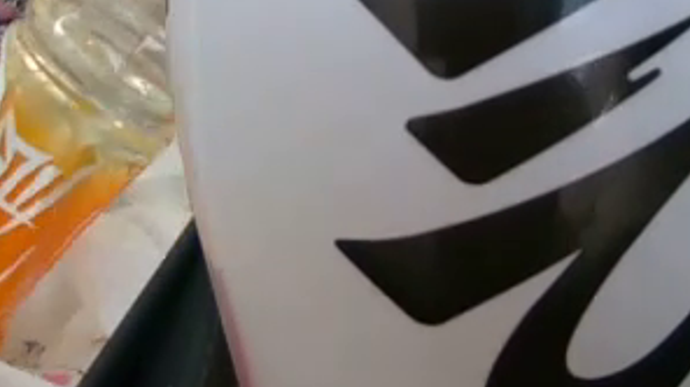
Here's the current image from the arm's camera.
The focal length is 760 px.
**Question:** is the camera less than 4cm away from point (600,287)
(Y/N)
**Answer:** N.

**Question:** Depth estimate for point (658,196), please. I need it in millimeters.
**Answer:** About 65mm.

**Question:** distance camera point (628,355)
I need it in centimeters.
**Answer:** About 7.1cm.

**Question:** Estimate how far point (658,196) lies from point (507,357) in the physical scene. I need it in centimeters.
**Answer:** About 2.0cm.

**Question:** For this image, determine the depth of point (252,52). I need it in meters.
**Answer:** About 0.066m.

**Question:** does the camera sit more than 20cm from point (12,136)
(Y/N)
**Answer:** Y.

